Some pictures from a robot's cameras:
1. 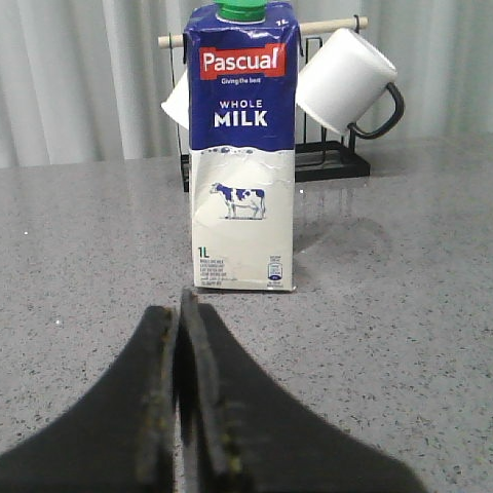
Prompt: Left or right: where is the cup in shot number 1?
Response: Right.

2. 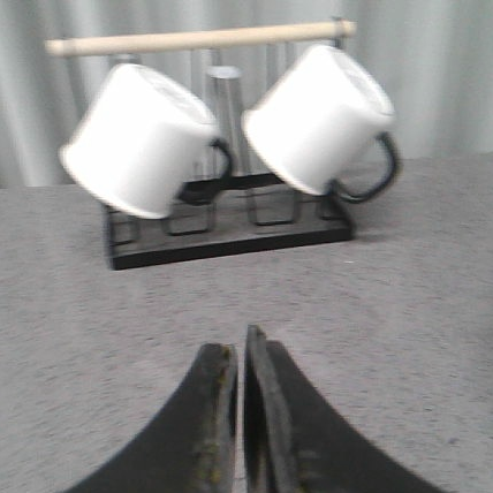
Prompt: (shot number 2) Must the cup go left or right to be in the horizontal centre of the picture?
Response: Right.

